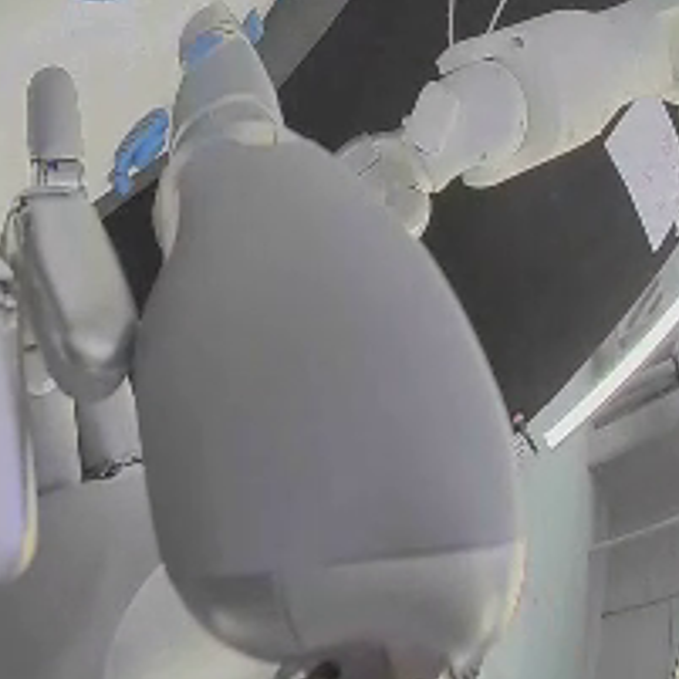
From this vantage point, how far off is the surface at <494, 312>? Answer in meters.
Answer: 1.204
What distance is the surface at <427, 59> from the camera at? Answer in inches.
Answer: 31.6
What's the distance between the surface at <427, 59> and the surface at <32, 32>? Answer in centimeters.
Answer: 78.8
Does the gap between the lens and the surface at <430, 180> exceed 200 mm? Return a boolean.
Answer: true
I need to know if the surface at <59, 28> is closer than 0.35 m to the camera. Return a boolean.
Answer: true
